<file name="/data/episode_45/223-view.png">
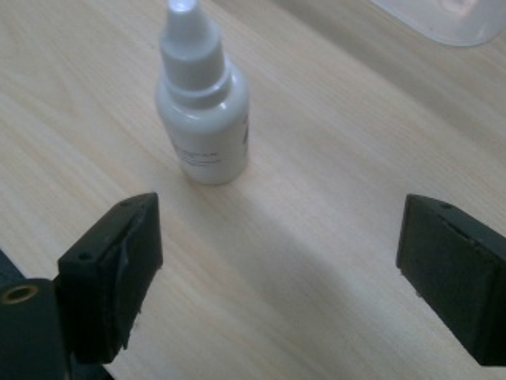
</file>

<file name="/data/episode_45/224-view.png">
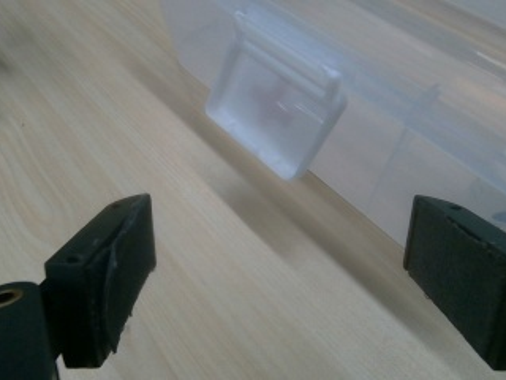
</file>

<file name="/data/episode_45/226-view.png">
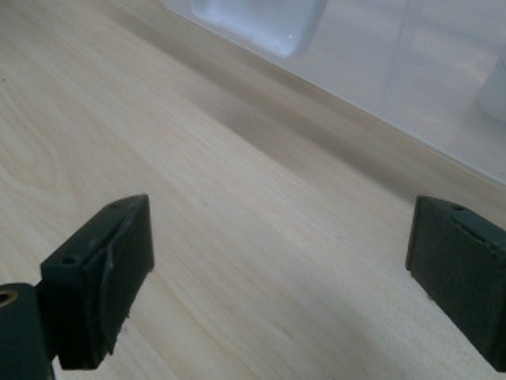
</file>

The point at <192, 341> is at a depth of 142mm.
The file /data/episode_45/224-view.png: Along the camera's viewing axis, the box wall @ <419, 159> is 145mm out.
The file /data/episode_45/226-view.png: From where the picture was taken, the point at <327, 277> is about 150mm away.
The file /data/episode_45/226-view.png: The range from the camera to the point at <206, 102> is 212mm.
